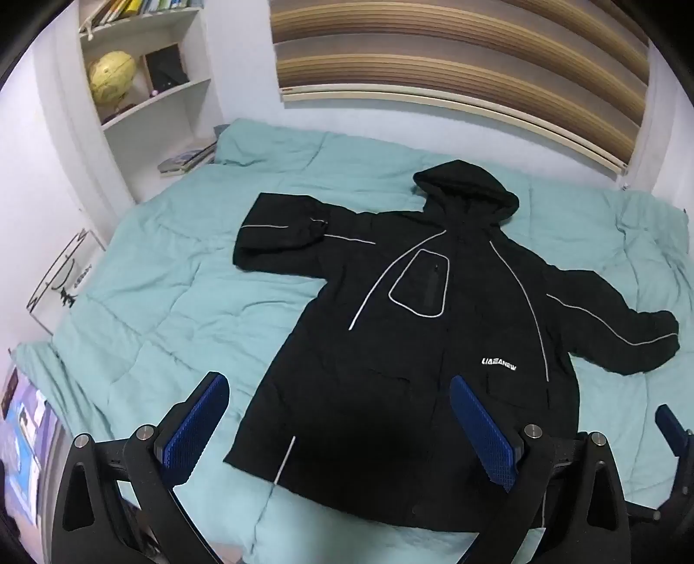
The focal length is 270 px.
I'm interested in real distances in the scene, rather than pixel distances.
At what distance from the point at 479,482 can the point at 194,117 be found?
152.4 cm

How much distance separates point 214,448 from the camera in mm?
304

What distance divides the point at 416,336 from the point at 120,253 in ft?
2.601

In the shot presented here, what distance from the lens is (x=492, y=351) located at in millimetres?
372

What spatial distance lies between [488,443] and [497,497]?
0.302m

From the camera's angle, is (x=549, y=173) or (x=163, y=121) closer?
(x=549, y=173)

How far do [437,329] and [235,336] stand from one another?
33.6 cm

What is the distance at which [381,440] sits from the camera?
0.300 meters

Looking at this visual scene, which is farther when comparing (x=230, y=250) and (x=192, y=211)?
(x=192, y=211)

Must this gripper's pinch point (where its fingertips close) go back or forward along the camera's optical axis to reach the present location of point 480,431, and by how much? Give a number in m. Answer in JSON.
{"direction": "back", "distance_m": 0.057}

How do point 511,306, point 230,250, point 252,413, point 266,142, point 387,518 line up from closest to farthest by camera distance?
point 387,518, point 252,413, point 511,306, point 230,250, point 266,142

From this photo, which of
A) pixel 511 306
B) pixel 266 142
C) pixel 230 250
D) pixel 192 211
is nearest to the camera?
pixel 511 306

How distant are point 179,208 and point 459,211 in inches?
31.52

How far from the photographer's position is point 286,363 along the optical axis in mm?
372

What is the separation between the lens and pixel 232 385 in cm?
37.1

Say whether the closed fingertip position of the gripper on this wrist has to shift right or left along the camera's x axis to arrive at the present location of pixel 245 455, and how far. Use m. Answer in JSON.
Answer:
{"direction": "left", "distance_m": 0.113}

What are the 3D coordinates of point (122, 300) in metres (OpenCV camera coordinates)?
(-0.530, 0.015, 0.492)

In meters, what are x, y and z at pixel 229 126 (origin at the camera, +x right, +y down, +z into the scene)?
(-0.451, -0.684, 0.867)

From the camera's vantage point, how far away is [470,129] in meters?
0.716

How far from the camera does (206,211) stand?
684mm

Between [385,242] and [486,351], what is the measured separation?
11.41 inches

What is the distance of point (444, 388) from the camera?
1.132 feet

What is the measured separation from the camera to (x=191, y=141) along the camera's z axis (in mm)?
977

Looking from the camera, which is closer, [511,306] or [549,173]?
[511,306]

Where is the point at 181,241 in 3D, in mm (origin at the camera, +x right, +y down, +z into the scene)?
(-420, -139, 612)

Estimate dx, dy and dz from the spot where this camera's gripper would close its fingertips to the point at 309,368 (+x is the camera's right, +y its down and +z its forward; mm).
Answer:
(-43, 72, 240)

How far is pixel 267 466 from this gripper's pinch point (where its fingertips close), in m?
0.227
